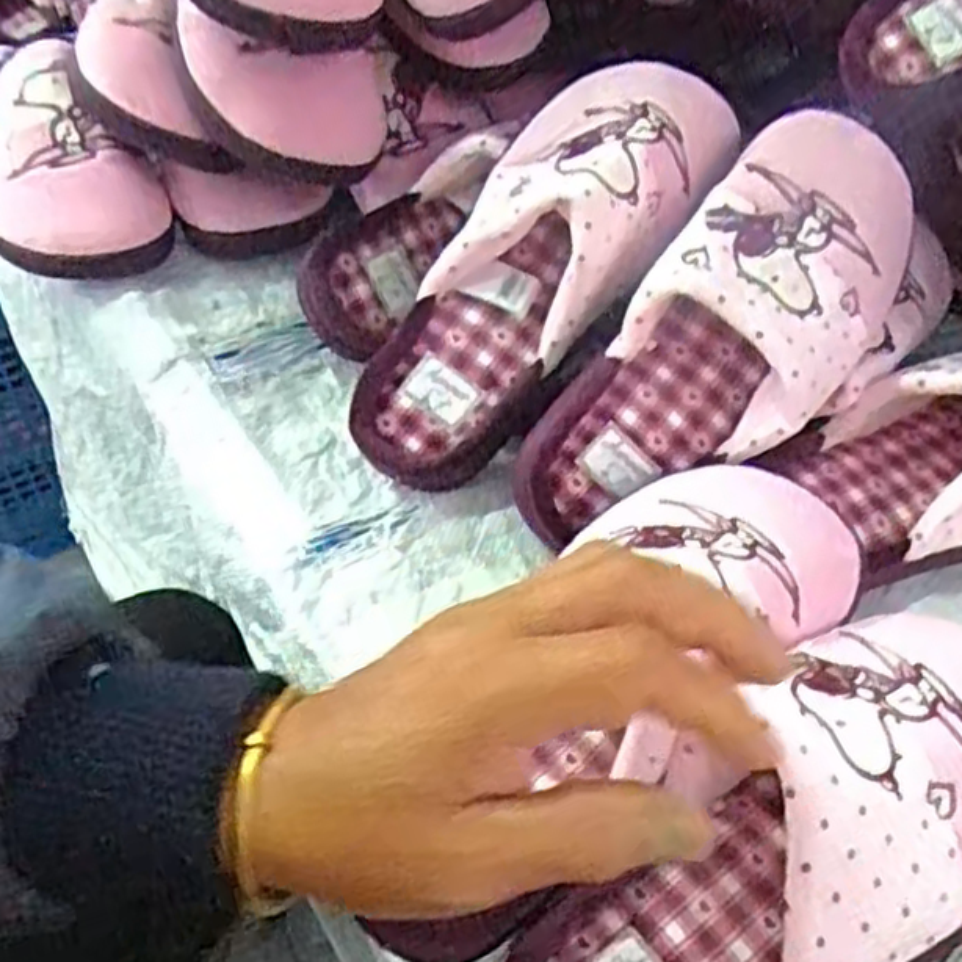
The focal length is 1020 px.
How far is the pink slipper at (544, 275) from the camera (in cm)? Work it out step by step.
Edge pixels: (691, 73), (377, 469)
Actual size across the view ≈ 24.2 cm
Size in pixels = √((691 − 377)² + (469 − 73)²) = 505 px
Distance = focal length × actual size ÷ size in pixels = 1020 × 24.2 ÷ 505 = 48.9 cm
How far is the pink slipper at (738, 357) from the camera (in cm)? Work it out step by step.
Edge pixels: (876, 133), (554, 550)
Actual size across the view ≈ 23.5 cm
Size in pixels = √((876 − 554)² + (550 − 133)²) = 527 px
Distance = focal length × actual size ÷ size in pixels = 1020 × 23.5 ÷ 527 = 45.5 cm
